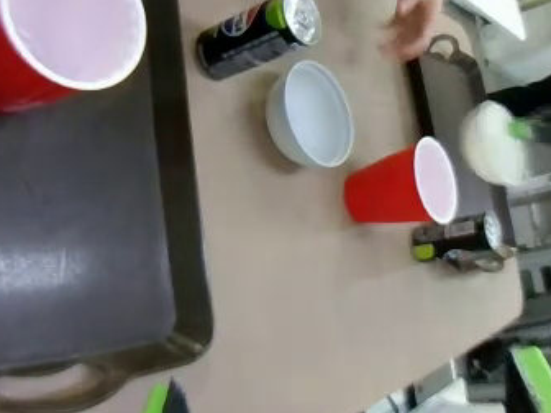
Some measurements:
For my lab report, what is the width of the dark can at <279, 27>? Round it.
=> 5 cm.
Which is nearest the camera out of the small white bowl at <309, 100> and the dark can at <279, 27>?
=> The dark can.
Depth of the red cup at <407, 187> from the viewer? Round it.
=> 63 cm.
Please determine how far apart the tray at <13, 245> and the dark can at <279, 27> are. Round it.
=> 27 cm.
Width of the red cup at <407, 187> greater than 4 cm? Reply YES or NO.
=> YES.
